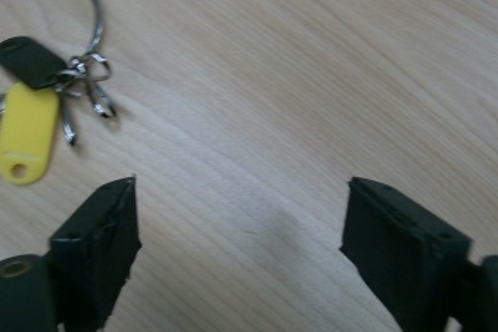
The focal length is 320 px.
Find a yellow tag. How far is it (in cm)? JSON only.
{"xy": [31, 105], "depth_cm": 14.6}
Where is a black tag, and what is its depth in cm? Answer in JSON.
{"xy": [27, 59], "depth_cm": 15.0}
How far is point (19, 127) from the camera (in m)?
0.145
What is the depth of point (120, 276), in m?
0.081
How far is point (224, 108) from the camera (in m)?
0.158
